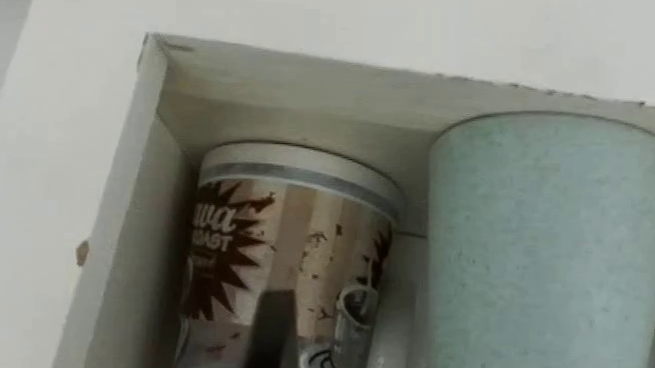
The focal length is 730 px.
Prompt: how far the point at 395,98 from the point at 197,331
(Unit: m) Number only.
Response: 0.118

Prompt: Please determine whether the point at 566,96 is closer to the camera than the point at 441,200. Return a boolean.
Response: true

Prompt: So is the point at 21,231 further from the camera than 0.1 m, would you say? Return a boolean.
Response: true

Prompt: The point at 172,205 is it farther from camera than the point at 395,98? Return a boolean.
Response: true

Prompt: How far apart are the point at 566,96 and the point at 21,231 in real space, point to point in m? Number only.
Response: 0.156

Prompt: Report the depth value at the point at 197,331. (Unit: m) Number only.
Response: 0.277

